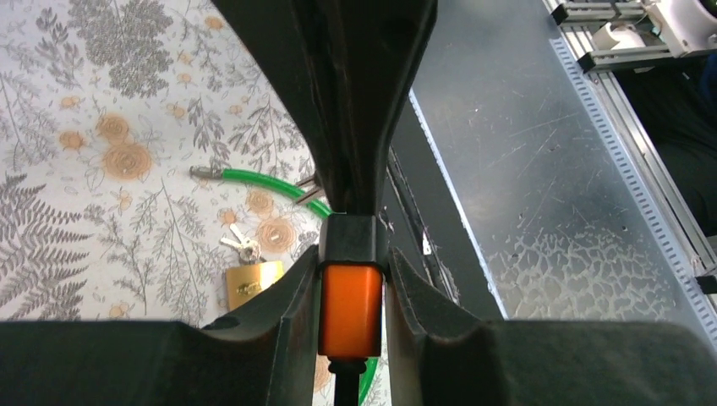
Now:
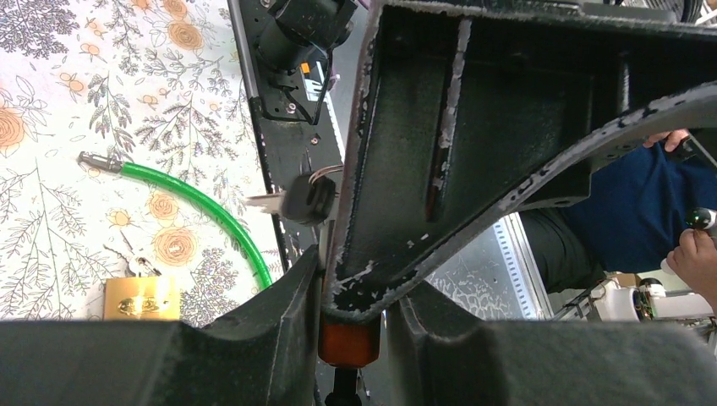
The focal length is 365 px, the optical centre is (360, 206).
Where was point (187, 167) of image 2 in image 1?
[275, 163]
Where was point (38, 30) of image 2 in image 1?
[146, 73]
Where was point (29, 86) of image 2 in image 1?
[147, 122]
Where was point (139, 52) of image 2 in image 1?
[221, 68]
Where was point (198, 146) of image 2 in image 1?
[281, 142]
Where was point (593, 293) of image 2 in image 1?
out of view
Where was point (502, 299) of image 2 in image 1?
[637, 248]
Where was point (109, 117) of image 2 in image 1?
[206, 133]
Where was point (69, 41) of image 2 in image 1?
[168, 76]
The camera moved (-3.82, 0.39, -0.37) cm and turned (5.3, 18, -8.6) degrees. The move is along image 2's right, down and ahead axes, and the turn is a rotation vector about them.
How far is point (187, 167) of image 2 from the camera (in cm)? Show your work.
Match in image 1: (275, 163)
Lens distortion: small
Without the rotation = (275, 163) rotated by (-5.3, -18, 8.6) degrees = (148, 171)
Disparity in x = 148 - 187 = -39 px
Pixels from centre = 148 - 360 = -212 px
Depth = (focal length * move right - pixels from centre * move ahead) / disparity = (365 * (-3.82) - (-212) * (-0.37)) / (-39) = (-1394.3 - 78.44) / (-39) = -1472.74 / (-39) = 37.8 cm
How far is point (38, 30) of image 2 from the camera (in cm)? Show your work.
Match in image 1: (146, 73)
Lens distortion: small
Without the rotation = (146, 73) rotated by (-5.3, -18, 8.6) degrees = (-7, 32)
Disparity in x = -7 - 38 = -45 px
Pixels from centre = -7 - 360 = -367 px
Depth = (focal length * move right - pixels from centre * move ahead) / disparity = (365 * (-3.82) - (-367) * (-0.37)) / (-45) = (-1394.3 - 135.79) / (-45) = -1530.09 / (-45) = 34.0 cm
